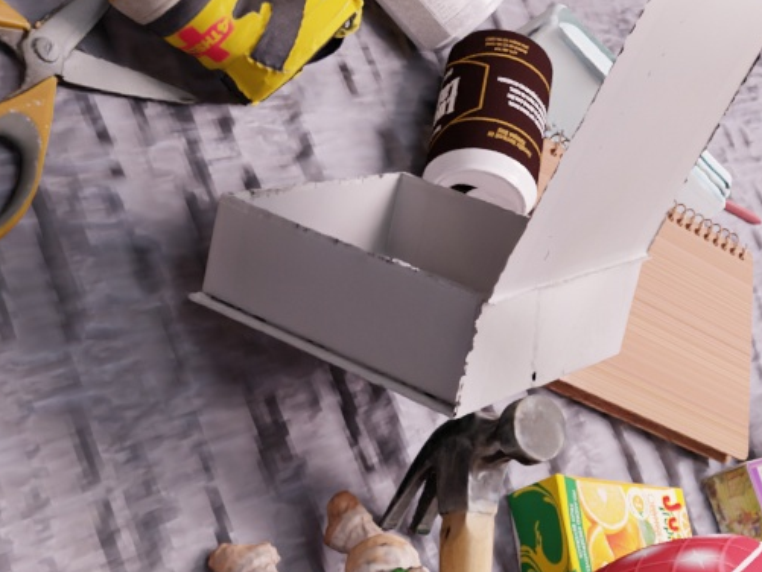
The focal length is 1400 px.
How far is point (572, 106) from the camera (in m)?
0.970
